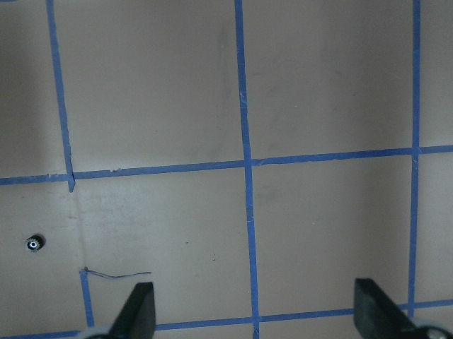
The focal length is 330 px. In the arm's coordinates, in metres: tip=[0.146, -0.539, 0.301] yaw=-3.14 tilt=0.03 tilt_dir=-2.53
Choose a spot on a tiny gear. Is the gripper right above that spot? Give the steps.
Tiny gear: pixel (35, 243)
Where the gripper would land: (230, 190)
Error right in the picture ≈ -0.279 m
Error up in the picture ≈ -0.069 m
Picture right, in the arm's axes = (cos(yaw), sin(yaw)) = (cos(-3.14), sin(-3.14)) = (-1.000, -0.002)
Picture up, in the arm's axes = (-sin(yaw), cos(yaw)) = (0.002, -1.000)
Move = error right × picture right + error up × picture up = -0.279 × (-1.000, -0.002) + (-0.069) × (0.002, -1.000) = (0.279, 0.070) m
New position = tip + move = (0.146, -0.539) + (0.279, 0.070) = (0.425, -0.469) m
Distance to move = √(0.279² + 0.070²) = 0.288 m
Lined up (within 0.02 m)? 0.288 ≥ 0.02, so no
